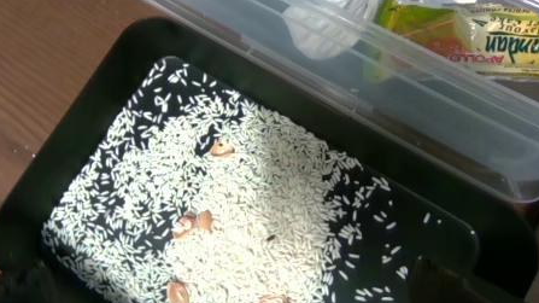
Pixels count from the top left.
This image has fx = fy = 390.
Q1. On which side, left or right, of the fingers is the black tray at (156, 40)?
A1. Left

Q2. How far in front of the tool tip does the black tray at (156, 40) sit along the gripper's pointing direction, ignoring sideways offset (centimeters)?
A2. 20.4 centimeters

